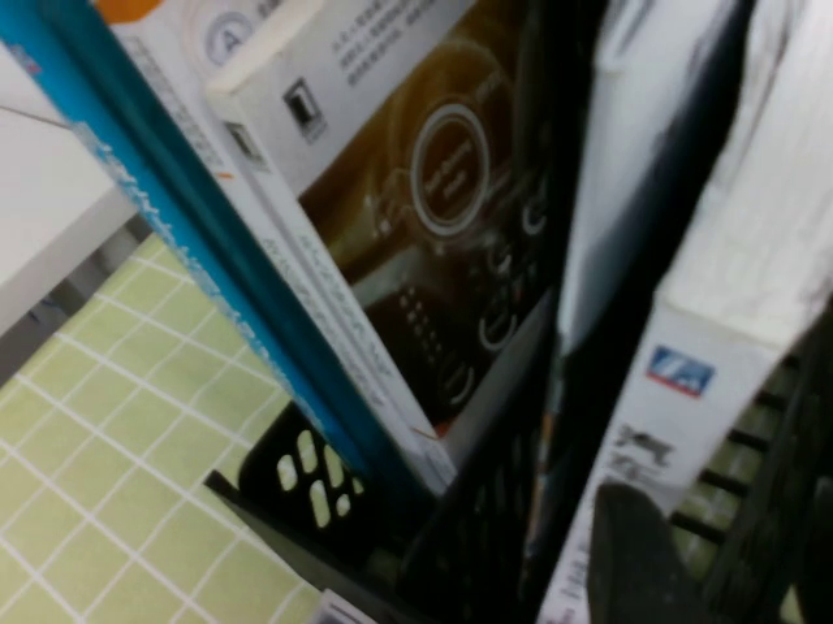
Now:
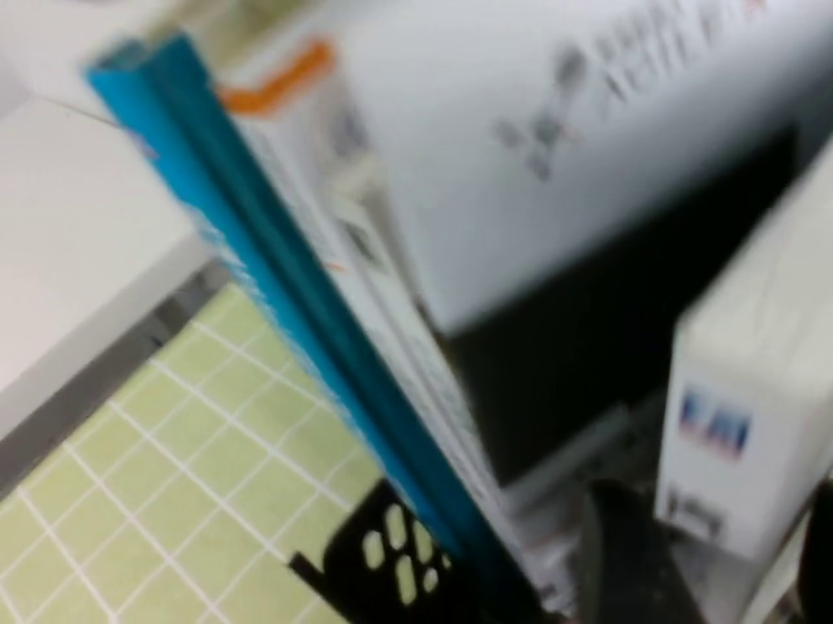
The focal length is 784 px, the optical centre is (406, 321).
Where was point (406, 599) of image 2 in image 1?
[321, 521]
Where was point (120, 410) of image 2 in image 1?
[28, 382]
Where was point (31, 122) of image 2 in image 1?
out of view
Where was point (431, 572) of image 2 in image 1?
[343, 498]
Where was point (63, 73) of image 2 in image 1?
out of view
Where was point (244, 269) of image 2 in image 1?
[138, 186]
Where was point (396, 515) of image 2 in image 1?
[307, 442]
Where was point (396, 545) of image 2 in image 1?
[308, 470]
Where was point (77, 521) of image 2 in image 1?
out of view
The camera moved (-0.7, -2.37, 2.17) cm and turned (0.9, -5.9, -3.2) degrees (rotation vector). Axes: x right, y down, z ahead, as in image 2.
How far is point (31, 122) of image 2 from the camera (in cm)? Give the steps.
Same point in image 1: out of view, so can't triangulate
Depth by eye ≈ 105.9 cm
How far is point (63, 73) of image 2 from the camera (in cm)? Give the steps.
Same point in image 1: out of view, so can't triangulate
Depth by eye ≈ 97.2 cm
